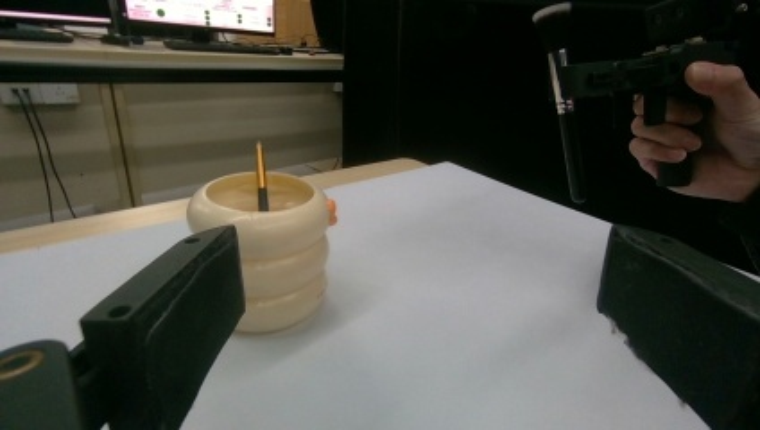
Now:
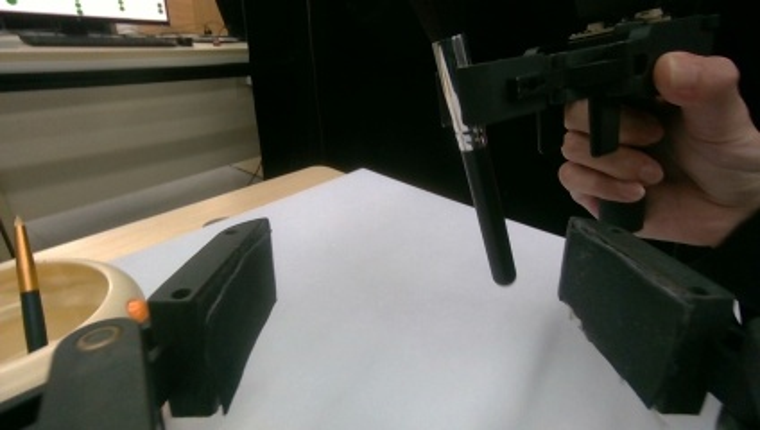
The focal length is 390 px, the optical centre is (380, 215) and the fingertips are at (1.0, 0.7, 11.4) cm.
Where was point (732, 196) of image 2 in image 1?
[752, 161]
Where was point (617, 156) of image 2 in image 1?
[665, 130]
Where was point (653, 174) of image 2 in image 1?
[693, 144]
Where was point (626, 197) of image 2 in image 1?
[672, 158]
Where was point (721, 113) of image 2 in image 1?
[736, 101]
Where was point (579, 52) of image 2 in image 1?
[637, 60]
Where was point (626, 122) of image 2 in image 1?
[672, 107]
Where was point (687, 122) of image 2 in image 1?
[717, 108]
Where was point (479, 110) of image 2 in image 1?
[570, 90]
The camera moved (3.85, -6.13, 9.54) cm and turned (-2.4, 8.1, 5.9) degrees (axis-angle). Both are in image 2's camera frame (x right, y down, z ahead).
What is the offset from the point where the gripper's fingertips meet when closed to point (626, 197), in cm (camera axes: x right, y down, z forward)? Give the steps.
Same point in image 1: (672, 158)
Lens distortion: small
Without the rotation = (672, 158) rotated by (2.4, -8.1, -5.9) degrees = (588, 122)
Disparity in y = 122 − 197 = -75 px
Pixels from centre = 122 − 215 = -93 px
Depth = (focal length × move down − pixels from centre × move ahead) ÷ disparity = (390 × (-6.13) − (-93) × 9.54) ÷ (-75) = (-2390.7 − (-887.22)) ÷ (-75) = -1503.48 ÷ (-75) = 20.0 cm
Right of the camera = (x − centre x) × depth ÷ focal length = (626 − 380) × 20.0 ÷ 390 = 12.6 cm
Down from the camera = (y − centre y) × depth ÷ focal length = (197 − 215) × 20.0 ÷ 390 = -0.9 cm
Offset = (right, down, depth) − fingertips = (12.6, -0.9, 20.0) − (1.0, 0.7, 11.4) = (11.6, -1.6, 8.6) cm
Between the fingers? no
